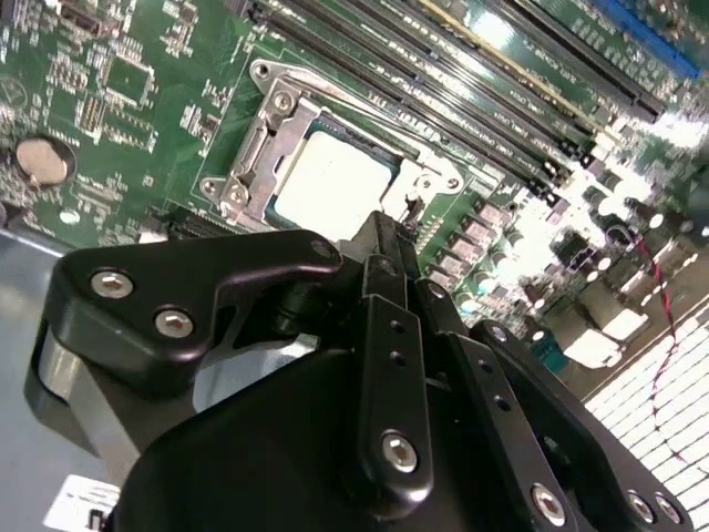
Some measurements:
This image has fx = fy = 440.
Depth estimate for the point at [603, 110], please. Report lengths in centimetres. 18.2cm.
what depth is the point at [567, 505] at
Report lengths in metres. 0.067m.
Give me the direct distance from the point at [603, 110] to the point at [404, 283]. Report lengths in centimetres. 13.1cm.
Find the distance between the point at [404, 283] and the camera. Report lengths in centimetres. 11.9cm.
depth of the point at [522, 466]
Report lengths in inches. 2.8in.
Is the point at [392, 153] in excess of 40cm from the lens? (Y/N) N.
